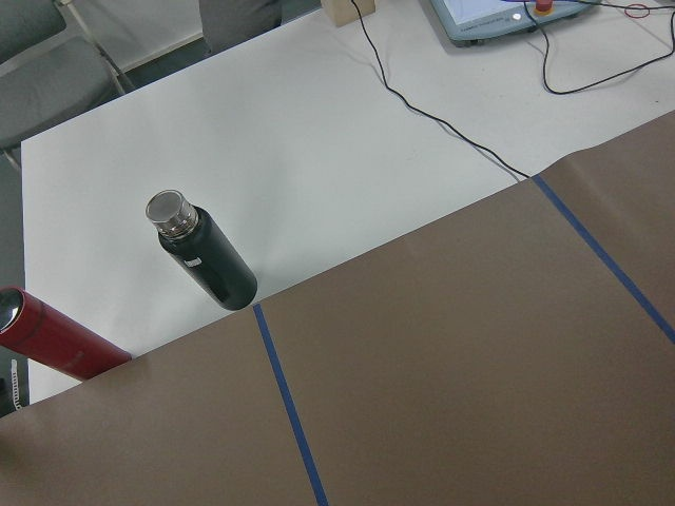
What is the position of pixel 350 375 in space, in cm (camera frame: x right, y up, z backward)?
(1.4, -13.6, -55.5)

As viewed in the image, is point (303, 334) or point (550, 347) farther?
point (303, 334)

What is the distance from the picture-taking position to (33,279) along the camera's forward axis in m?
0.850

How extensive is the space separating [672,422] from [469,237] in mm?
281

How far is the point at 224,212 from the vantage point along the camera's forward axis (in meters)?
0.847

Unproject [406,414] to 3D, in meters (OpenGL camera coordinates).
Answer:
(0.073, -0.169, -0.522)

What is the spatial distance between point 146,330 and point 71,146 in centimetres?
50.7

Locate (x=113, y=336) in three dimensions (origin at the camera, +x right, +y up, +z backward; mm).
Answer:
(-347, -125, -757)

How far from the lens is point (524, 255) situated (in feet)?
1.924

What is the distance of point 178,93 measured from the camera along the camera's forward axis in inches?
40.82

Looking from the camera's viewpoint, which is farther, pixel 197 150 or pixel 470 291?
pixel 197 150

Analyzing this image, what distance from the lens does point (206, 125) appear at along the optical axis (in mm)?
968

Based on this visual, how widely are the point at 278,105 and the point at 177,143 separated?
0.693 feet

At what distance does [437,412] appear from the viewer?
517mm

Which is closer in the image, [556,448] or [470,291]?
[556,448]

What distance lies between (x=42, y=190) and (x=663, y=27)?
3.935ft

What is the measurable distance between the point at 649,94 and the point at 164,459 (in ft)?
2.945

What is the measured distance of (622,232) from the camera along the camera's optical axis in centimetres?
57.7

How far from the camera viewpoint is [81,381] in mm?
660

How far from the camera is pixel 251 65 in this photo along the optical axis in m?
1.036

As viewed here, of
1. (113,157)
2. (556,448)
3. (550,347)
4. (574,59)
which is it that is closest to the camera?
(556,448)

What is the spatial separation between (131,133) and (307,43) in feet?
1.346

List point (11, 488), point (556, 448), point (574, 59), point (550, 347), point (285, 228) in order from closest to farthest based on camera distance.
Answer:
point (556, 448), point (550, 347), point (11, 488), point (285, 228), point (574, 59)
